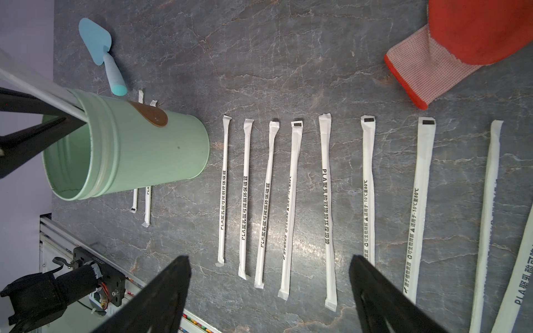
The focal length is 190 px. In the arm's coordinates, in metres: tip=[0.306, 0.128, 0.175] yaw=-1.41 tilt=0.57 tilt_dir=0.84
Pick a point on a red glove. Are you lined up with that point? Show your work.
Red glove: at (472, 32)
Spot straight below the gripper: (314, 200)
Gap right in the picture ≈ 0.144 m
Gap up in the picture ≈ 0.162 m
Picture right, in the arm's axes = (cos(yaw), sin(yaw)) = (cos(-1.41), sin(-1.41)) = (0.160, -0.987)
Picture up, in the arm's axes = (-sin(yaw), cos(yaw)) = (0.987, 0.160)
Move = gap right × picture right + gap up × picture up = 0.144 × (0.160, -0.987) + 0.162 × (0.987, 0.160) = (0.183, -0.116) m
New position = tip + move = (0.306, 0.128) + (0.183, -0.116) = (0.489, 0.012) m
Length of the move = √(0.183² + (-0.116)²) = 0.217 m
Lined up (within 0.02 m)? 0.217 ≥ 0.02, so no
